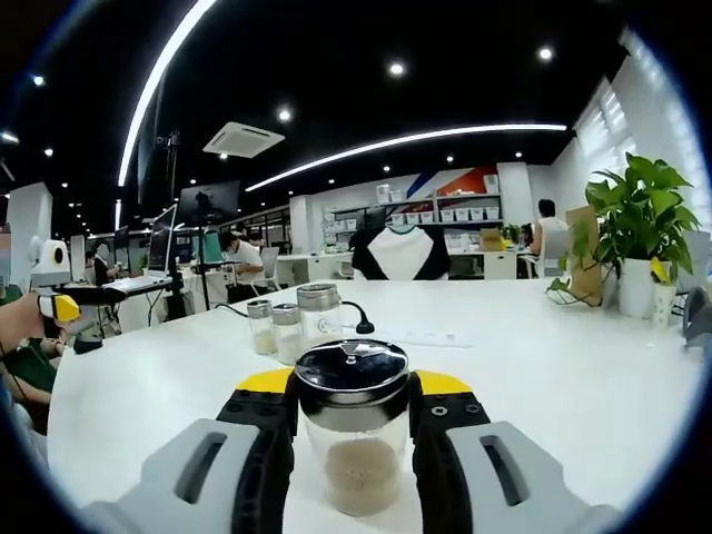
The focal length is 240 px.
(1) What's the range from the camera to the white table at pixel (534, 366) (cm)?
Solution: about 23 cm
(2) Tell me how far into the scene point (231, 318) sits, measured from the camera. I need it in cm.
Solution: about 58 cm
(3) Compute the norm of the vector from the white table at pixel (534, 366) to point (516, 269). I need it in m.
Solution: about 2.49 m
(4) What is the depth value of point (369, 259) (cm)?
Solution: about 115 cm
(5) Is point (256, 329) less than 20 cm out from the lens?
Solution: no
